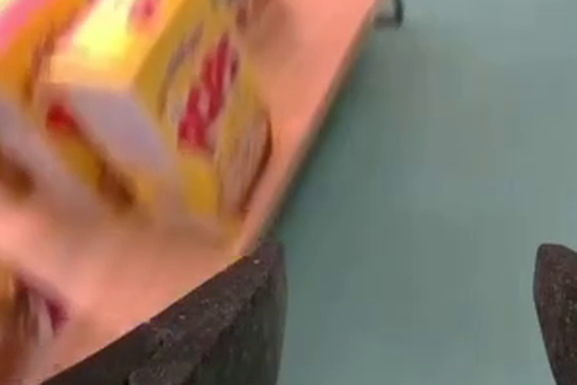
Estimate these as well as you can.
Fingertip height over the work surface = 0.212 m
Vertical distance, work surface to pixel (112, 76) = 0.166 m
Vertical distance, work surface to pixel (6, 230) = 0.045 m
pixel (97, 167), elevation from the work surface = 0.084 m
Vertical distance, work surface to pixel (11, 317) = 0.079 m
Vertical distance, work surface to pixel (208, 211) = 0.077 m
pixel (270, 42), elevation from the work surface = 0.044 m
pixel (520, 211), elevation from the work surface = 0.000 m
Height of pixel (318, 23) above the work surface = 0.044 m
